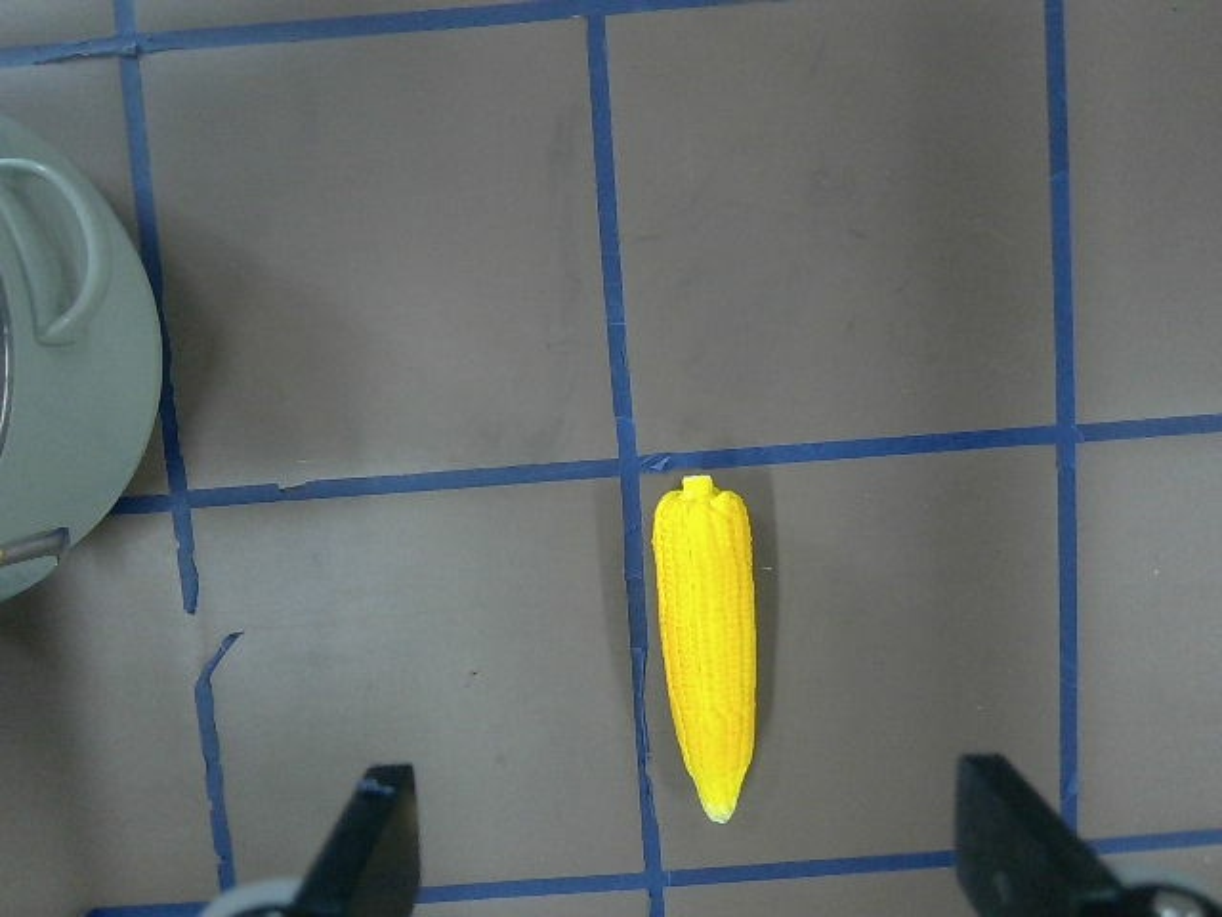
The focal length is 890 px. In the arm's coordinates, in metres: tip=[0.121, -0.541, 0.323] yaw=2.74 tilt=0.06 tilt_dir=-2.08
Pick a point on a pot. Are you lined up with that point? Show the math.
Pot: at (79, 314)
Going straight down, the gripper lands at: (638, 539)
Error right in the image ~ -0.226 m
Error up in the image ~ 0.113 m
Image right, in the arm's axes = (cos(yaw), sin(yaw)) = (cos(2.74), sin(2.74)) = (-0.920, 0.391)
Image up, in the arm's axes = (-sin(yaw), cos(yaw)) = (-0.391, -0.920)
Move = error right * image right + error up * image up = -0.226 * (-0.920, 0.391) + 0.113 * (-0.391, -0.920) = (0.164, -0.192) m
Target = tip + move = (0.121, -0.541) + (0.164, -0.192) = (0.285, -0.733) m
Distance to move = sqrt(0.164**2 + (-0.192)**2) = 0.253 m
Lined up (within 0.02 m)? 0.253 >= 0.02, so no
